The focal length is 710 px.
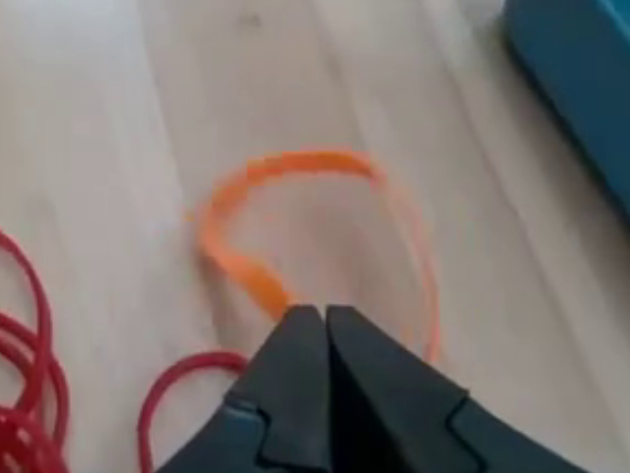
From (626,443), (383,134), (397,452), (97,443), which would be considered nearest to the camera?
(397,452)

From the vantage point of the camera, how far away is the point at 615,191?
187mm

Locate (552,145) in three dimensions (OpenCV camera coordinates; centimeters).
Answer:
(6.3, -2.4, 19.7)

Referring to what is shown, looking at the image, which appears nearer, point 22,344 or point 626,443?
point 22,344

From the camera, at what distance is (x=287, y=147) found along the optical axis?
0.174 metres

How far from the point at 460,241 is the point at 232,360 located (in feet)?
0.210

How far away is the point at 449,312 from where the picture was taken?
0.538 feet

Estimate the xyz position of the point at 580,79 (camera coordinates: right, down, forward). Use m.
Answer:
(0.066, -0.039, 0.184)

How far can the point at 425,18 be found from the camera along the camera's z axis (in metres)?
0.209

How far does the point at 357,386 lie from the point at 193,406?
0.067 m

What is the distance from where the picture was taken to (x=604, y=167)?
0.187 m

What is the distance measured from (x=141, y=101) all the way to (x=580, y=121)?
0.112 metres

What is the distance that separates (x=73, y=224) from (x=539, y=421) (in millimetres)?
109

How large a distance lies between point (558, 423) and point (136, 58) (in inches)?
5.12

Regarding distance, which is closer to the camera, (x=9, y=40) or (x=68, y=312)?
(x=68, y=312)

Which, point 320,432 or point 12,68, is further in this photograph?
point 12,68

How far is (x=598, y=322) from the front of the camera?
0.568 ft

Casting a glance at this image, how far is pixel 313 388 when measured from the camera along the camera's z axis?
7.7 centimetres

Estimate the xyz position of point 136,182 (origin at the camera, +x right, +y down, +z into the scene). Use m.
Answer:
(-0.041, -0.012, 0.159)

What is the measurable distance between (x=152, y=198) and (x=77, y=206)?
0.017 m

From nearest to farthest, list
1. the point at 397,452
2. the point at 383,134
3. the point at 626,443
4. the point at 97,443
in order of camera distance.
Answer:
the point at 397,452, the point at 97,443, the point at 626,443, the point at 383,134

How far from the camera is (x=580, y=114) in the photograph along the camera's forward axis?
18.8cm

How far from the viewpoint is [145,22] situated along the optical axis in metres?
0.181
